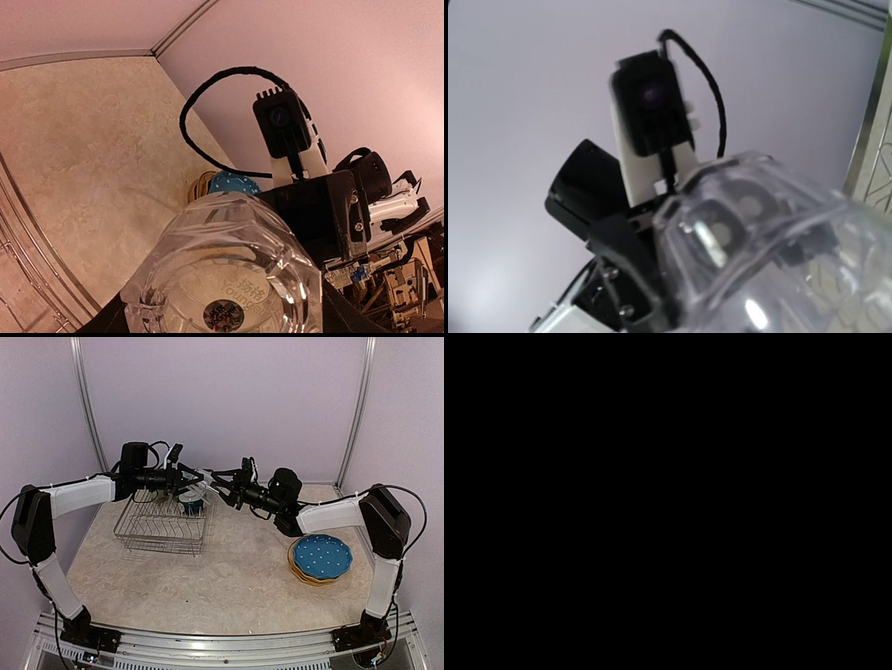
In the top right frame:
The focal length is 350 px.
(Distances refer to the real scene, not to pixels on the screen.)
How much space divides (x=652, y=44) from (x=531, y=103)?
10.63 inches

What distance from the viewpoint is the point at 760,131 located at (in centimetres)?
65.2

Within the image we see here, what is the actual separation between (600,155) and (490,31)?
1.935 feet

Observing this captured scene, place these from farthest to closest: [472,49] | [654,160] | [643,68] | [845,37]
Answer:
[472,49]
[845,37]
[654,160]
[643,68]

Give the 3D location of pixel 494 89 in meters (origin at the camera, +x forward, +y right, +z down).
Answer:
(0.687, -0.359, -0.161)

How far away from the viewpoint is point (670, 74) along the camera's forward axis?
18.6 cm

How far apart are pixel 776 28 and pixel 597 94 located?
0.366 meters

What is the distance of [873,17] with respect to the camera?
1.970ft

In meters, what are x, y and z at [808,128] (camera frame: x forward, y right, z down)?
(0.644, 0.271, -0.074)

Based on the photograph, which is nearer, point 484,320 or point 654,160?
point 654,160

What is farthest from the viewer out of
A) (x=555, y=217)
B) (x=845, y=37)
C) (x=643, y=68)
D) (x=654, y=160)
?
(x=845, y=37)

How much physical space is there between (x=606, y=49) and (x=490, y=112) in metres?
0.277

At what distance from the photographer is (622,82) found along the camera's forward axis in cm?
17.9

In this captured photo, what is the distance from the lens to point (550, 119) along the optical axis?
680 millimetres

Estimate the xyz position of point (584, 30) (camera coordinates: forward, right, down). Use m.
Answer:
(0.665, -0.163, -0.270)

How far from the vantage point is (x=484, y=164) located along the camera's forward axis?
701 mm

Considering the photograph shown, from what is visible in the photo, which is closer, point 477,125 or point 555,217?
point 555,217

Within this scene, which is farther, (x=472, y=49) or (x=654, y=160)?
(x=472, y=49)

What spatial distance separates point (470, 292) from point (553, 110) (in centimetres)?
46.2

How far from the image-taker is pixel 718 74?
64.9 cm

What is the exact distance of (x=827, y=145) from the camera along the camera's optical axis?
643mm

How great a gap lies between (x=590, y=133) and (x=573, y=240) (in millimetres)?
219

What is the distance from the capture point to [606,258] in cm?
16.4
